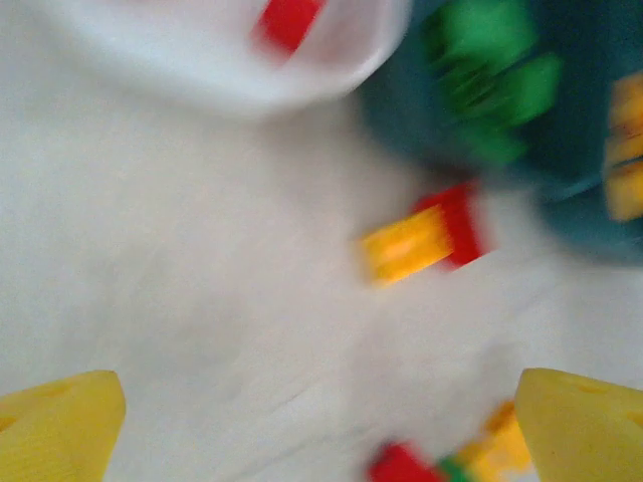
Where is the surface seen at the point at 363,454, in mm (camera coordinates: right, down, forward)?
(29, 128, 236)

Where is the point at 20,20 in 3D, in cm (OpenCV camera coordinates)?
(-13.4, -10.1, 17.8)

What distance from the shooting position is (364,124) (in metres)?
0.243

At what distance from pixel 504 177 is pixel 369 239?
9.2 cm

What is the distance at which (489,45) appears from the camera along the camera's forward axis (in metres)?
0.254

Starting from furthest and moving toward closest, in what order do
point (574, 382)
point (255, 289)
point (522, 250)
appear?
point (522, 250), point (255, 289), point (574, 382)

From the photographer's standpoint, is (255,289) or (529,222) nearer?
(255,289)

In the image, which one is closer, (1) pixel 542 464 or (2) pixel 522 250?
(1) pixel 542 464

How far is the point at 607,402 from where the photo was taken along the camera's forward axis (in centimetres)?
7.2

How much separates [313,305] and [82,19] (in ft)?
0.613

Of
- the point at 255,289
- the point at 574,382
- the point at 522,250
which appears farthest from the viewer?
the point at 522,250

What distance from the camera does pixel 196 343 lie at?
0.201 meters

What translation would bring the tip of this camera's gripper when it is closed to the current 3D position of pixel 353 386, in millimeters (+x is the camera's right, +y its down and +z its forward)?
(22, 51, 144)

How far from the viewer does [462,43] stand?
0.245 m

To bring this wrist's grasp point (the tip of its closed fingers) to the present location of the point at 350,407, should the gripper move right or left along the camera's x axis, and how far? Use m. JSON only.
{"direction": "right", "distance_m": 0.020}

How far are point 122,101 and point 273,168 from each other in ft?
0.272

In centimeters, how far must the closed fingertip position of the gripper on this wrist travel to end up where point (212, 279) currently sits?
12.7

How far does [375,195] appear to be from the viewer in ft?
0.825

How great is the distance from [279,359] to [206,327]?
4.5 cm

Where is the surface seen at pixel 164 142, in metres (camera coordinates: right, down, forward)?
(-0.077, -0.051, 0.201)

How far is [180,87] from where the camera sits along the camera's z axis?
0.205m

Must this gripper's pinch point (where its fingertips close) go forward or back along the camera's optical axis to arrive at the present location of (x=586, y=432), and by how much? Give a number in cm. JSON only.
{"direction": "back", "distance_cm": 2.2}

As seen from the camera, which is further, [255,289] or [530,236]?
[530,236]

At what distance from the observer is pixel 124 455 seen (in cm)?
18.4

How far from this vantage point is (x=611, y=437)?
65mm

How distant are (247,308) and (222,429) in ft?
0.207

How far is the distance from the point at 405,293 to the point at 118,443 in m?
0.179
